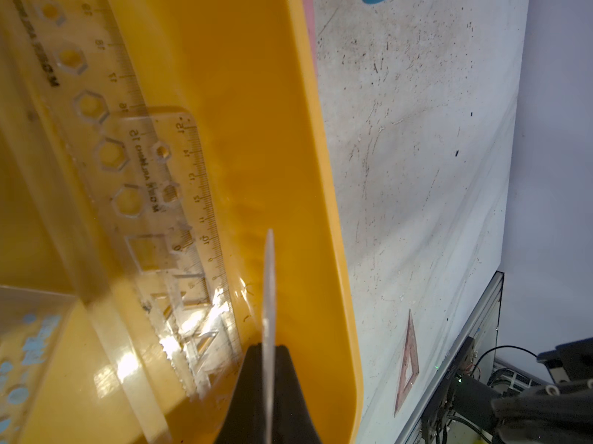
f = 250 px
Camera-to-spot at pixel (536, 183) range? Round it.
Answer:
approx. 53cm
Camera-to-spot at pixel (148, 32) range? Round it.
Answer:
approx. 9cm
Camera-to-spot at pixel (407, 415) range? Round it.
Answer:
approx. 37cm
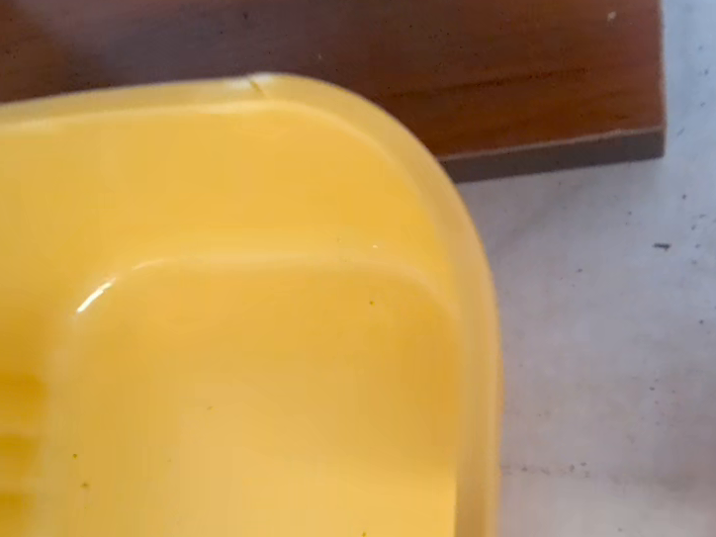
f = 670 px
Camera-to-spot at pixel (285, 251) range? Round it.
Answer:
approx. 19cm
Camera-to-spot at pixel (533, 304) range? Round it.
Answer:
approx. 17cm
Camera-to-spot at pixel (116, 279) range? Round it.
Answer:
approx. 22cm
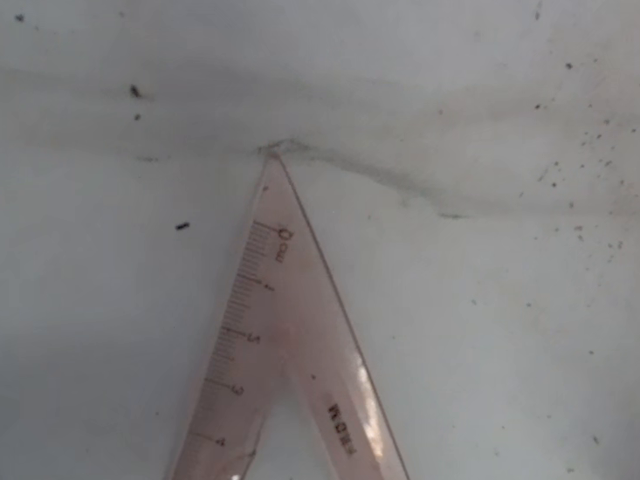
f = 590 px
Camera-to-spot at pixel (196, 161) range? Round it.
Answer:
approx. 11cm
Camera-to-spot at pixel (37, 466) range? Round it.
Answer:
approx. 10cm
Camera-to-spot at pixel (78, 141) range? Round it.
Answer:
approx. 10cm
